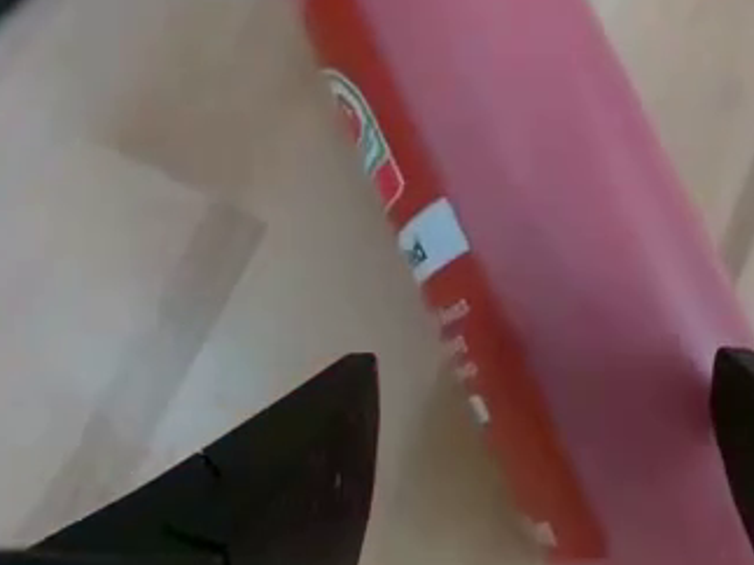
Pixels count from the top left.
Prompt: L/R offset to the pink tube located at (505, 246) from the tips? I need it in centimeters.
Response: left 0.8

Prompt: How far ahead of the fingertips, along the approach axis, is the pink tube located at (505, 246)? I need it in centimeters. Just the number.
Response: 2.1

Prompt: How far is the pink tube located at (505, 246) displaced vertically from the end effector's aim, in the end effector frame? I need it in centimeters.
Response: up 1.5

